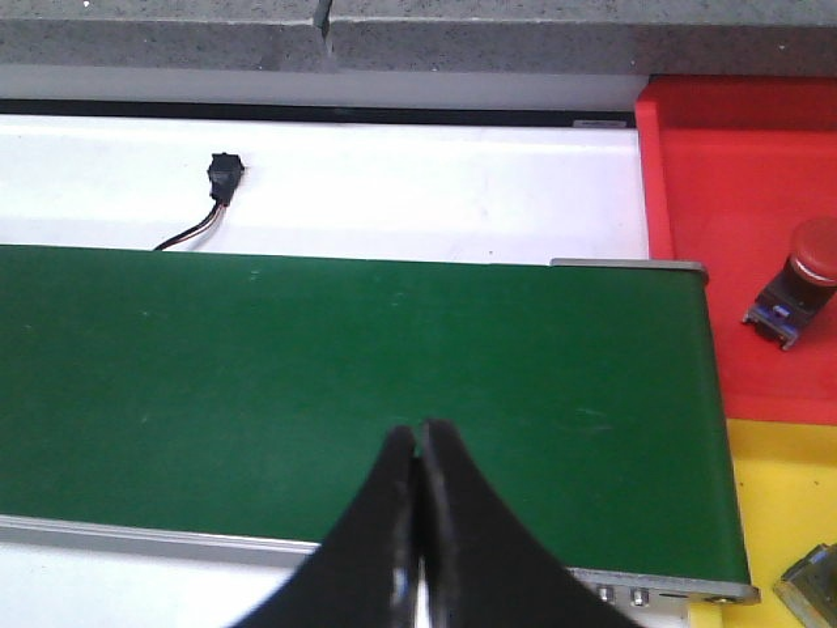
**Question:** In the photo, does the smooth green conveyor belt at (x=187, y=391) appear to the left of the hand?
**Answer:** yes

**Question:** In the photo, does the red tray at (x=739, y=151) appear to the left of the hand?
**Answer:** no

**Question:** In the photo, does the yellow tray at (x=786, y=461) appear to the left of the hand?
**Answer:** no

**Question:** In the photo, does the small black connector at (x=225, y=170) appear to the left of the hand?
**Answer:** yes

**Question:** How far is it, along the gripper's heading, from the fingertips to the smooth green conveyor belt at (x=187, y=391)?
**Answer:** 18.2 cm

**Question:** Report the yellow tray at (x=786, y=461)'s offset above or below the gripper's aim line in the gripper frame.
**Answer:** down 12.7 cm

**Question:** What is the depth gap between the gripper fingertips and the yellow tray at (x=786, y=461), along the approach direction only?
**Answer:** 19.1 cm

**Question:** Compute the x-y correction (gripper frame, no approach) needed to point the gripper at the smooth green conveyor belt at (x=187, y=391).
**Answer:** left 11.5 cm; down 8.2 cm

